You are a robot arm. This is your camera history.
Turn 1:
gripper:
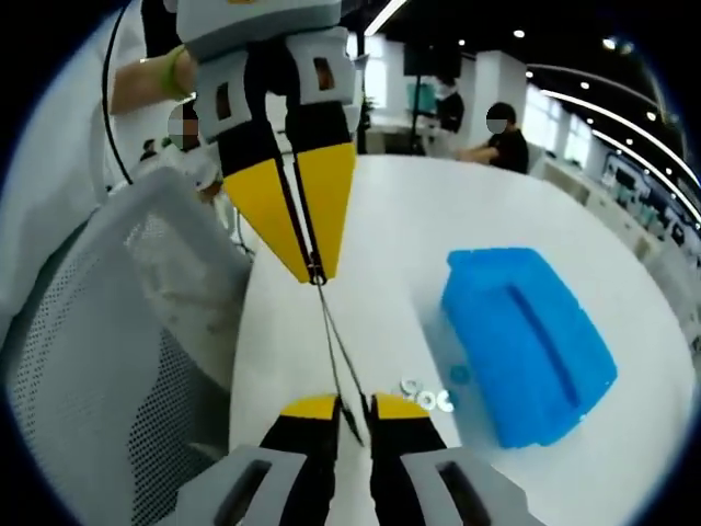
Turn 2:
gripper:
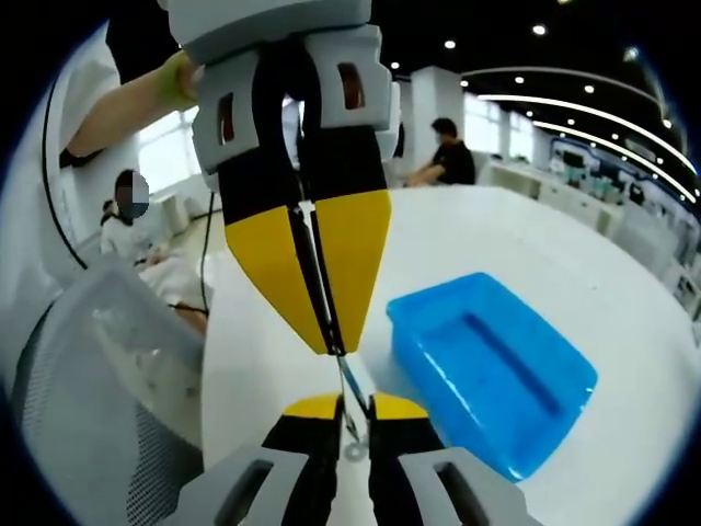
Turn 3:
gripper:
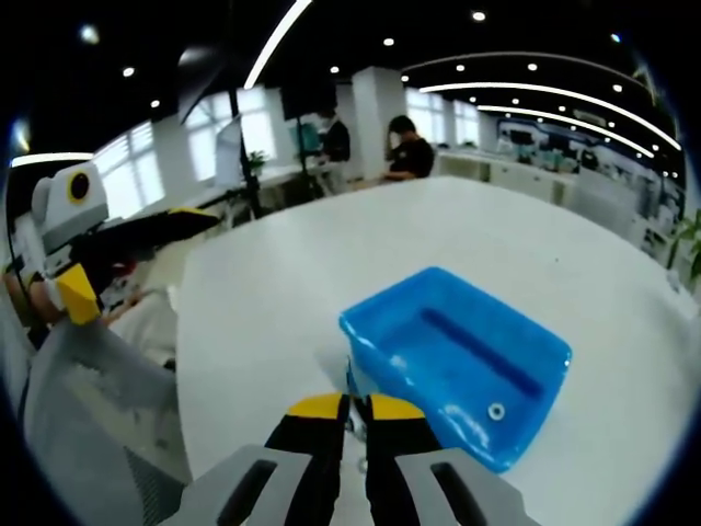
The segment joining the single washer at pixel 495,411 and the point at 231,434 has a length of 22 cm.
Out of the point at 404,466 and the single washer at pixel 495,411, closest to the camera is the point at 404,466.
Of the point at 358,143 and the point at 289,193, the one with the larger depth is the point at 358,143.
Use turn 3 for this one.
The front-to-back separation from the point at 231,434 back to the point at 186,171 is 247 cm.
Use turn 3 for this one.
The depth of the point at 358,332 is 21 cm.
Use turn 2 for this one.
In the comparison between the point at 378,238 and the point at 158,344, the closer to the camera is the point at 378,238.
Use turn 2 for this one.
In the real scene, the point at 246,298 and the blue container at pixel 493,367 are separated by 30 cm, point to point.
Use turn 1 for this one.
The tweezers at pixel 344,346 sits 18 cm from the camera.
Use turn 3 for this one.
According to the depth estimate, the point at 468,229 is 45 cm from the camera.
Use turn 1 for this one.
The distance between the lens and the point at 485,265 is 20 cm.
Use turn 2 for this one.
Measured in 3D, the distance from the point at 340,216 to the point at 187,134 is 424 cm.
